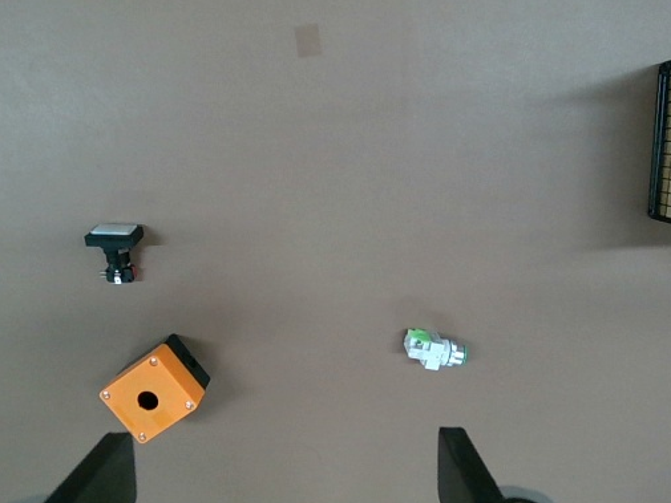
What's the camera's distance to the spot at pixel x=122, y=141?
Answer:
I'd say 52.8 cm.
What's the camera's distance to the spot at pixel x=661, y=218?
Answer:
I'd say 53.7 cm.
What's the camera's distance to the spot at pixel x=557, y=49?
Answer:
I'd say 51.1 cm.
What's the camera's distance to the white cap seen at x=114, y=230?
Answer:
I'd say 53.2 cm.
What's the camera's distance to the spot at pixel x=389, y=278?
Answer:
I'd say 56.3 cm.
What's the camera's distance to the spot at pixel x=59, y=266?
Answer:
I'd say 55.7 cm.
